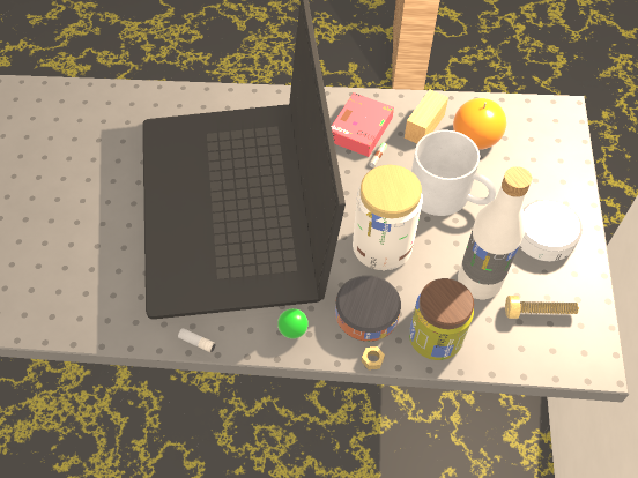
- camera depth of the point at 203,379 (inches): 79.8
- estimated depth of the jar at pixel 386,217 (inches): 39.4
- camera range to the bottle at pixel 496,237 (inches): 38.0
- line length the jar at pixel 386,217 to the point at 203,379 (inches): 45.8
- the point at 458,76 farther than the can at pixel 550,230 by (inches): 59.3
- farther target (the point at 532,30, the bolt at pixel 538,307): point at 532,30
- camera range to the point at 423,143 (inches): 44.8
